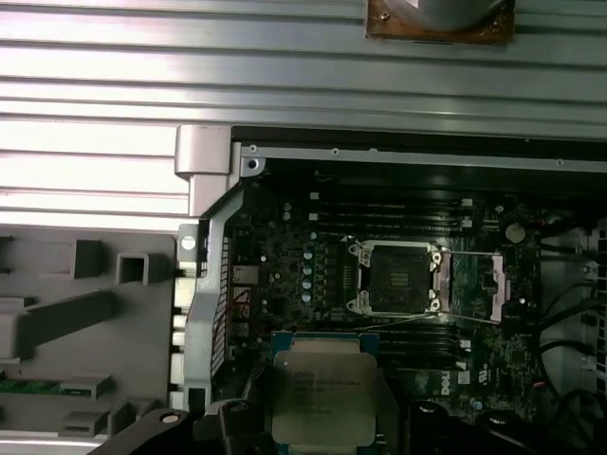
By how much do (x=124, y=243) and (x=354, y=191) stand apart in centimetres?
24.3

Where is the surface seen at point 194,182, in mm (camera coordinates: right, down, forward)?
(-65, -31, 229)

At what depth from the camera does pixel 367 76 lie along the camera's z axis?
0.402 meters

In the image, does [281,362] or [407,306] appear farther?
[407,306]

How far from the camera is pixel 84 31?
40.1 centimetres

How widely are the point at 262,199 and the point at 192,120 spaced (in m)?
0.118

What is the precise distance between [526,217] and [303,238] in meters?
0.227

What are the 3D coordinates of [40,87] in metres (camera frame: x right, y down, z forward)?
(-0.282, -0.156, 0.400)

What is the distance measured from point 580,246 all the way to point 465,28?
0.260 m

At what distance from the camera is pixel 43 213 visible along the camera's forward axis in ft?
1.301

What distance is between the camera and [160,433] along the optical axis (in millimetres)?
95

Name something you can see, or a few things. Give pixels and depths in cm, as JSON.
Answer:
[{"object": "open socket", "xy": [395, 276], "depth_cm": 37.3}, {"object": "cpu", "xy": [322, 395], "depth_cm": 15.3}]

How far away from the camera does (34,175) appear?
39.7 centimetres

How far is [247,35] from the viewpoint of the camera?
1.316 feet

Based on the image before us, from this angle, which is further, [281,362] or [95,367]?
[95,367]

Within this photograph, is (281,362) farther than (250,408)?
Yes

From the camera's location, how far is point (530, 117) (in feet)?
1.311

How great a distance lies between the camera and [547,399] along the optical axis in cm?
37.5
